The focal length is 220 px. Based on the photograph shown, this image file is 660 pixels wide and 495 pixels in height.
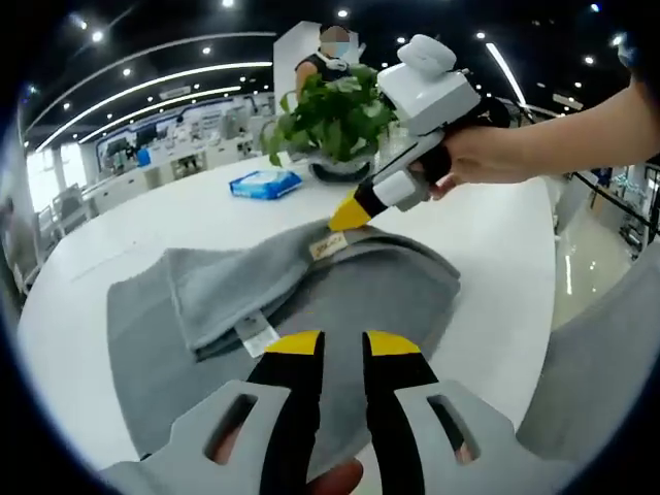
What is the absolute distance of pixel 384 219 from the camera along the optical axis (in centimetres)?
37.1

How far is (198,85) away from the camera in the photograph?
3666mm

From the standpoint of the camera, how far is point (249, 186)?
19.07 inches

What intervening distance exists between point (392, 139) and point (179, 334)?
0.569 metres

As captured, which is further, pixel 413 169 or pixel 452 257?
pixel 452 257

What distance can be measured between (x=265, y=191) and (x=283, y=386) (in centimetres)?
45.3

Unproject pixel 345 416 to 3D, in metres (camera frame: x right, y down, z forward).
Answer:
(0.005, 0.118, 0.112)

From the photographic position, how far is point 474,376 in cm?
12.8

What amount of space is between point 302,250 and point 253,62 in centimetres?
548.4

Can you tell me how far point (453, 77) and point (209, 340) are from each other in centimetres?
28.1

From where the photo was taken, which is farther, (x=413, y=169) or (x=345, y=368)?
(x=413, y=169)

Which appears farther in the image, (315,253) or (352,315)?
(315,253)

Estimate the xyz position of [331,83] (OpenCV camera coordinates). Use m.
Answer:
(-0.014, -0.361, 0.410)

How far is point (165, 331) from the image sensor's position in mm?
151

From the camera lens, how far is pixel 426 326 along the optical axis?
169 millimetres

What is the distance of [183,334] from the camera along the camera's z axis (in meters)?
0.150

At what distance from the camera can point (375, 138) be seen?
477 mm

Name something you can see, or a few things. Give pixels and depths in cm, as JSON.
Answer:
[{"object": "towel", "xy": [309, 309], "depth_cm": 18.2}]
